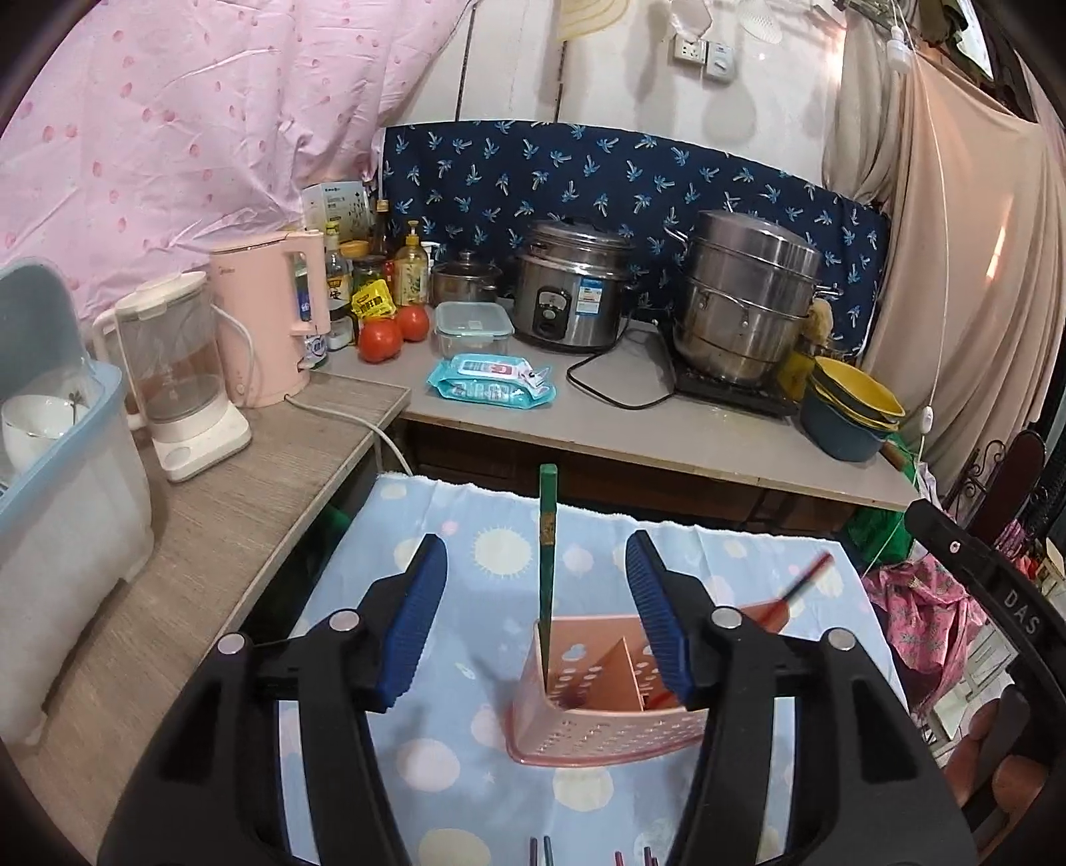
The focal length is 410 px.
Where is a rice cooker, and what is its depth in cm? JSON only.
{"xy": [575, 266], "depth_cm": 76.1}
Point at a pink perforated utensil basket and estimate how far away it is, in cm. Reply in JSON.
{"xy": [590, 720], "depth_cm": 18.2}
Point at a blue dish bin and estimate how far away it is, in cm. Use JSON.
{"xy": [853, 443], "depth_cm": 62.6}
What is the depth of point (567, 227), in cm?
75.5
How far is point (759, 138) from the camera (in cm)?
80.9
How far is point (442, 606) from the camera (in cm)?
35.9
